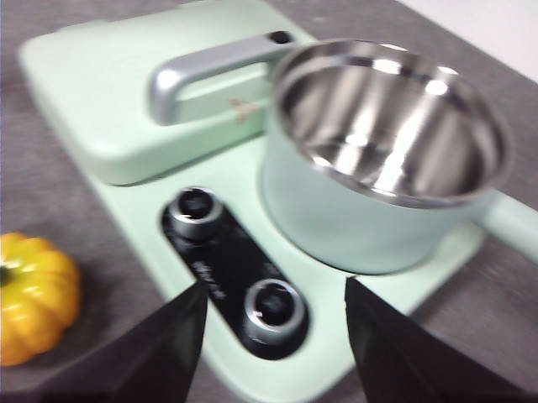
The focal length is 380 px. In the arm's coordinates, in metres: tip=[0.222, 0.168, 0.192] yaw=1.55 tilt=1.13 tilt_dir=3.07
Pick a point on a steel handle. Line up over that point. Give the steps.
Steel handle: at (191, 67)
Where the gripper would land: (249, 398)
Offset right in the image ≈ -0.058 m
Offset up in the image ≈ 0.185 m
Image right, in the arm's axes = (cos(yaw), sin(yaw)) = (cos(1.55), sin(1.55)) = (0.021, 1.000)
Image up, in the arm's axes = (-sin(yaw), cos(yaw)) = (-1.000, 0.021)
Move = offset right · image right + offset up · image up = -0.058 · (0.021, 1.000) + 0.185 · (-1.000, 0.021) = (-0.186, -0.054) m
New position = tip + move = (0.222, 0.168) + (-0.186, -0.054) = (0.036, 0.114) m
Length of the move = √((-0.186)² + (-0.054)²) = 0.194 m
Lined up to begin with (within 0.02 m)? 0.194 ≥ 0.02, so no
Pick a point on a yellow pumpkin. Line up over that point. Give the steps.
Yellow pumpkin: at (39, 290)
Where the gripper would land: (249, 398)
Offset right in the image ≈ -0.132 m
Offset up in the image ≈ 0.056 m
Image right, in the arm's axes = (cos(yaw), sin(yaw)) = (cos(1.55), sin(1.55)) = (0.021, 1.000)
Image up, in the arm's axes = (-sin(yaw), cos(yaw)) = (-1.000, 0.021)
Move = offset right · image right + offset up · image up = -0.132 · (0.021, 1.000) + 0.056 · (-1.000, 0.021) = (-0.059, -0.131) m
New position = tip + move = (0.222, 0.168) + (-0.059, -0.131) = (0.163, 0.037) m
Length of the move = √((-0.059)² + (-0.131)²) = 0.144 m
Lined up to begin with (within 0.02 m)? 0.144 ≥ 0.02, so no
